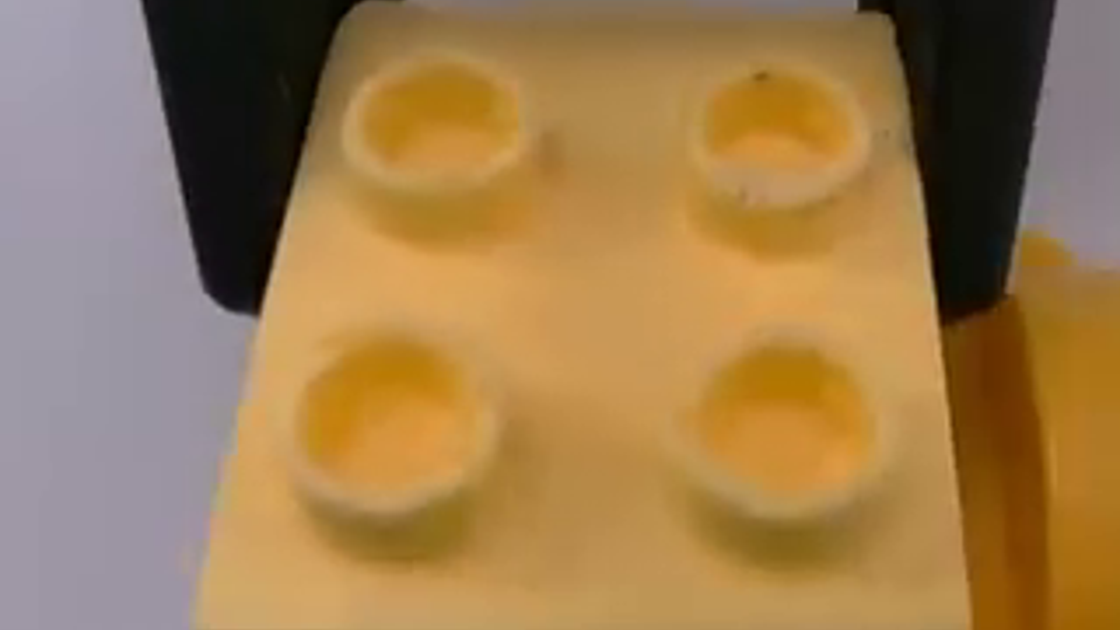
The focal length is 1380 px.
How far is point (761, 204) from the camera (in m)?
0.067
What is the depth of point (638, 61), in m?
0.076
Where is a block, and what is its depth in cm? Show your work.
Pixel: (589, 463)
Endpoints: (243, 399), (941, 346)
Apparent span = sqrt((941 - 243)^2 + (399 - 346)^2) = 700 px
Physical span ≈ 3.3 cm
Depth = focal length * physical span / apparent span = 1380 * 3.3 / 700 = 6.5 cm
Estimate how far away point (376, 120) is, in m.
0.071
